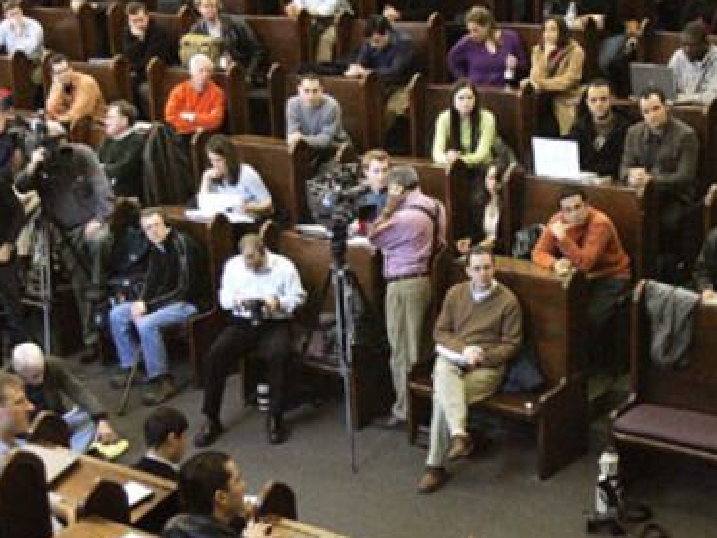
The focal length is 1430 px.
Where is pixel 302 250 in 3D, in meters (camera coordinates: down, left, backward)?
(-0.09, 0.26, -6.73)

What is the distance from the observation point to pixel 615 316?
633cm

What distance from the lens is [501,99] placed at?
7591mm

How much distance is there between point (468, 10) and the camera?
29.7 ft

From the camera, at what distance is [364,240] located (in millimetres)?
6546

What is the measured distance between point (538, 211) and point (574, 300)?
0.84 metres

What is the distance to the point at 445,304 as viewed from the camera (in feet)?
20.0

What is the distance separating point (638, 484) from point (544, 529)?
1.61 feet

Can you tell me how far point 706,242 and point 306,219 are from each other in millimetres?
2156

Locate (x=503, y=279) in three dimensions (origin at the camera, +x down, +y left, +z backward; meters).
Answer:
(0.04, -0.61, -6.11)

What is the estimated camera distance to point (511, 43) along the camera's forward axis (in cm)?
810

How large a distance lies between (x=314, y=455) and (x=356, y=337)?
56cm

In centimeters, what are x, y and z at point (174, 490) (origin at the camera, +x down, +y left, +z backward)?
(67, 56, -433)

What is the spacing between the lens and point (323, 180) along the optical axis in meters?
6.84

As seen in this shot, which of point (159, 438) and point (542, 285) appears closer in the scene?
point (159, 438)

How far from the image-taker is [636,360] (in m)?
5.79

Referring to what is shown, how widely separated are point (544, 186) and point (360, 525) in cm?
189

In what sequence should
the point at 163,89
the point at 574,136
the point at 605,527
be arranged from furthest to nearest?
1. the point at 163,89
2. the point at 574,136
3. the point at 605,527

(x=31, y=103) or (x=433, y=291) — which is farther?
(x=31, y=103)

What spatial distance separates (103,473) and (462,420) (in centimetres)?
182

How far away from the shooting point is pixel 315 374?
6783mm

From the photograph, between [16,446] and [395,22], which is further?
[395,22]

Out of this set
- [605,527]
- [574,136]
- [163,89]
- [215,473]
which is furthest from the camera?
[163,89]
